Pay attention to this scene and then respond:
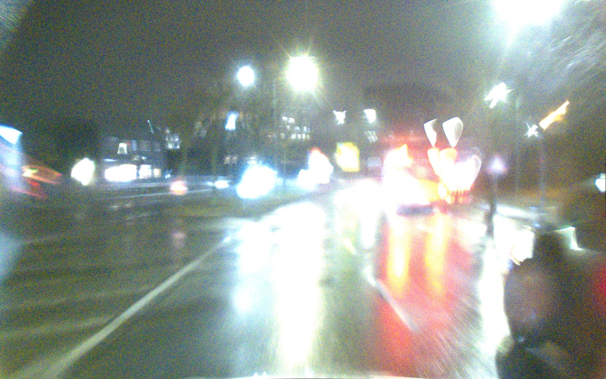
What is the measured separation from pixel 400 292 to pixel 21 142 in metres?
24.9

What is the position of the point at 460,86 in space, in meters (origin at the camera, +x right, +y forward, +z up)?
(8.00, 26.70, 4.98)

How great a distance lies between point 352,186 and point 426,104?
41.1 meters

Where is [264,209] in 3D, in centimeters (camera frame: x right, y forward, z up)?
(-206, 2443, -106)

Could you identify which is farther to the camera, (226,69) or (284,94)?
(284,94)

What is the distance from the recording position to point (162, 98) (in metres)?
25.1

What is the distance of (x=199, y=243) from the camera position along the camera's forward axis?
12.1 meters

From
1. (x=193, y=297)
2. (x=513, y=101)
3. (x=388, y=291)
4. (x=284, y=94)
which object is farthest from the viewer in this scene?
(x=284, y=94)

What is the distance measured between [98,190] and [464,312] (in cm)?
4477

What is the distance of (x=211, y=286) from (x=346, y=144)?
69995 millimetres

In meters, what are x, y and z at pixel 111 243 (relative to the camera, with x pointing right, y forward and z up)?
(-4.54, 11.80, -1.27)

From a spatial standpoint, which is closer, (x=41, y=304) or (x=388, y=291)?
(x=41, y=304)

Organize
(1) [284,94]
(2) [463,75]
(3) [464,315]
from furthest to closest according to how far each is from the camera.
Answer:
(1) [284,94] > (2) [463,75] > (3) [464,315]

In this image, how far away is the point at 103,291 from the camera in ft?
22.9

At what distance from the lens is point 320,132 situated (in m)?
76.7

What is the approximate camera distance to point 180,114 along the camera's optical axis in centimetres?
2510

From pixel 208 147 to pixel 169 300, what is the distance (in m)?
19.1

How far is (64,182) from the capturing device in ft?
116

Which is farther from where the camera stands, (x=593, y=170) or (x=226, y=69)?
(x=593, y=170)

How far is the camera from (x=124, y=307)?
6205 mm

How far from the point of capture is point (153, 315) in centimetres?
599

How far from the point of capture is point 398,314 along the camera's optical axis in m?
6.11

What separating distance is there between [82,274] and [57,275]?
41 cm
